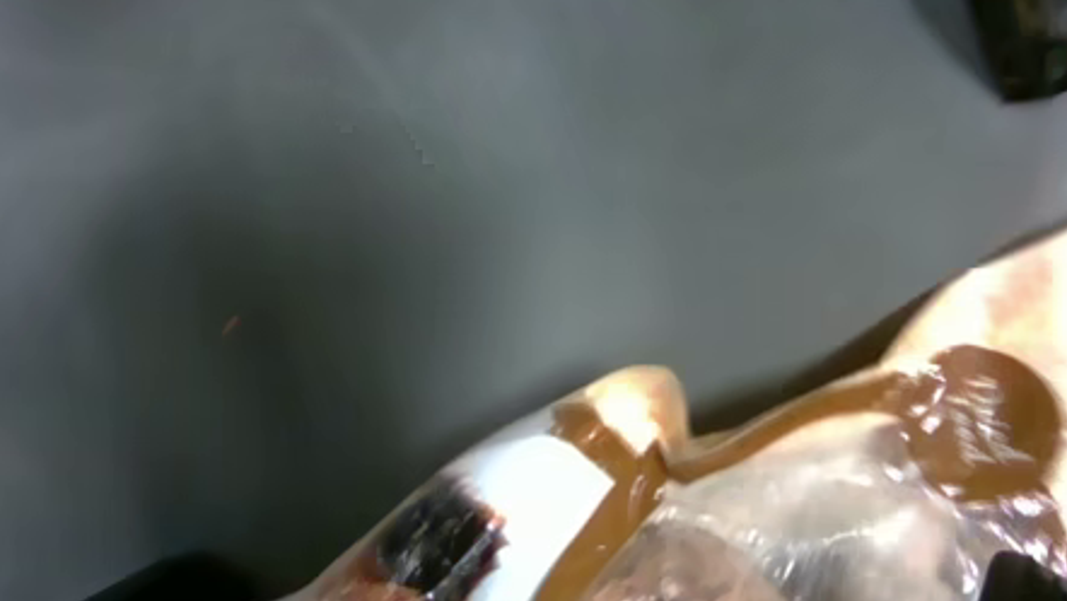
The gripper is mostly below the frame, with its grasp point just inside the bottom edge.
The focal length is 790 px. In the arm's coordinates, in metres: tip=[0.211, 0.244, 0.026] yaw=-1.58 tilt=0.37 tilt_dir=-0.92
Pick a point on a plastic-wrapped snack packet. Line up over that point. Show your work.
Plastic-wrapped snack packet: pixel (831, 582)
Where the gripper would land: (583, 595)
Error right in the image ≈ 0.031 m
Error up in the image ≈ 0.000 m
Image right, in the arm's axes = (cos(yaw), sin(yaw)) = (cos(-1.58), sin(-1.58)) = (-0.009, -1.000)
Image up, in the arm's axes = (-sin(yaw), cos(yaw)) = (1.000, -0.009)
Move = error right × image right + error up × image up = 0.031 × (-0.009, -1.000) + 0.000 × (1.000, -0.009) = (0.000, -0.031) m
Goal = tip + move = (0.211, 0.244) + (0.000, -0.031) = (0.211, 0.213) m
Length of the move = √(0.000² + (-0.031)²) = 0.031 m
Lined up before the move (within 0.02 m)? 0.031 ≥ 0.02, so no
